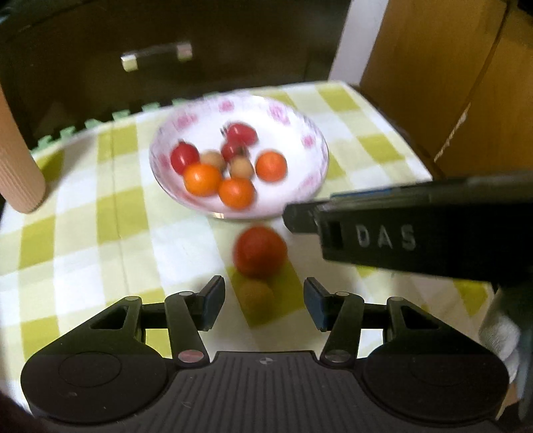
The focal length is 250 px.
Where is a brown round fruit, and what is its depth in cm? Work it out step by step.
Location: (241, 167)
Opposite edges: (229, 165), (253, 168)
Size in the image = √((253 − 229)² + (168 − 165)²) = 24 px
Physical size ≈ 2.3 cm
Depth = focal length × physical size / size in the image = 250 × 2.3 / 24 = 24.0 cm
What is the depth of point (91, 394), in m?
0.038
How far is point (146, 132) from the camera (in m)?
0.280
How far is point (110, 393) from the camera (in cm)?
4.0
